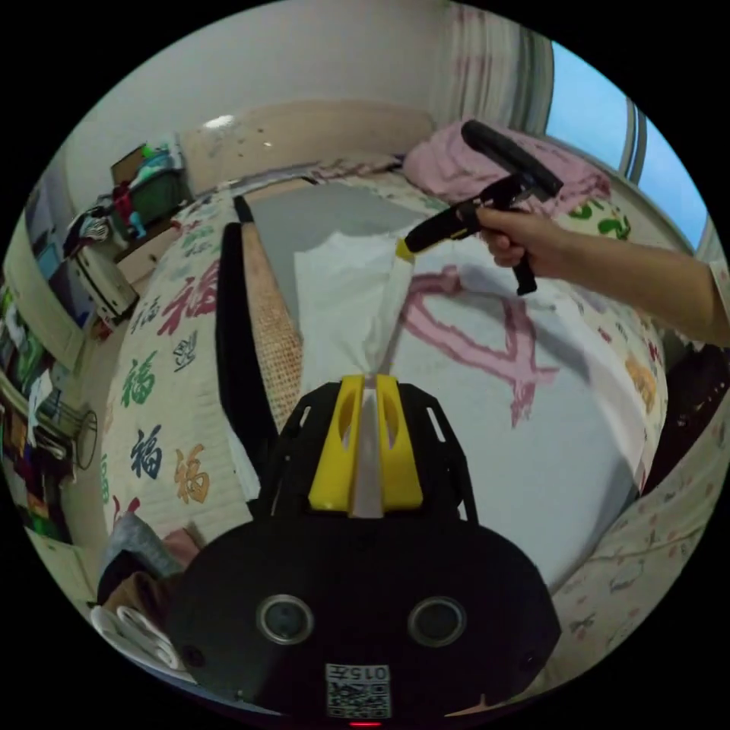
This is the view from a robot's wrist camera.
What is the depth value of point <368, 508>? Tell me briefly.
Answer:
Roughly 212 millimetres from the viewpoint.
Which is farther out, point <196, 268> or point <470, 388>? Tell me briefly.
Answer:
Point <196, 268> is the more distant one.
Range to point <258, 402>? Tell me briefly.
Answer:
About 272 millimetres.
What's the camera depth reading for point <233, 386>? Tell me briefly.
Answer:
Roughly 278 millimetres from the viewpoint.
What distance is point <331, 367> from the camera at? Tell me briefly.
Answer:
I'd say 308 millimetres.
